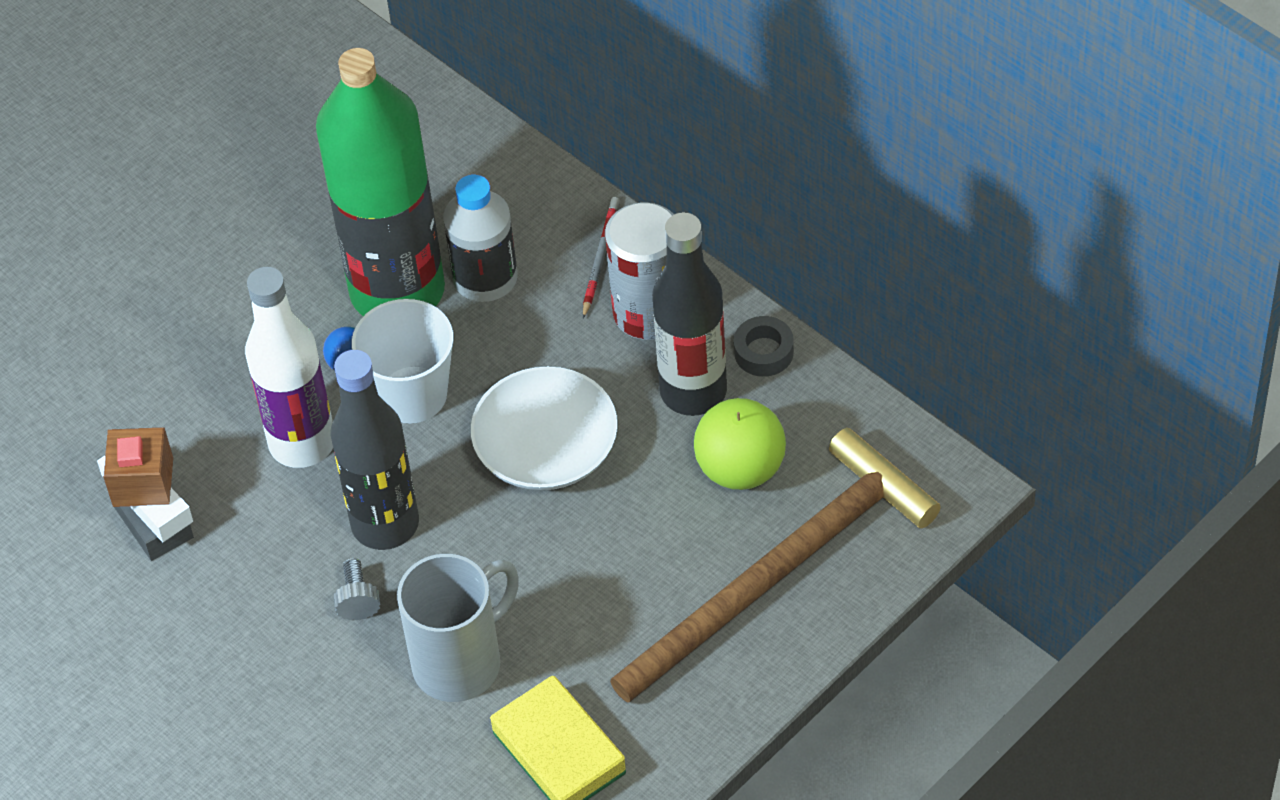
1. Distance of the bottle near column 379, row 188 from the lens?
Close to 290 centimetres.
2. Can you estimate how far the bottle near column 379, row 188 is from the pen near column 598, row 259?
My estimate is 26 centimetres.
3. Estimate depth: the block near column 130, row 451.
Depth: 286 centimetres.
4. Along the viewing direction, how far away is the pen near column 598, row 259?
Looks like 308 centimetres.
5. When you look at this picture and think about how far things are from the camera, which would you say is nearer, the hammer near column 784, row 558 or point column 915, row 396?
The hammer near column 784, row 558 sits closer.
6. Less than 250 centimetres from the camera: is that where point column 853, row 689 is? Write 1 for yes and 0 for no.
0
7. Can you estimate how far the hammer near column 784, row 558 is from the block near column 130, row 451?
approx 56 centimetres
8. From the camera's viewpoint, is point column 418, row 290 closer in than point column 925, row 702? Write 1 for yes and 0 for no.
1
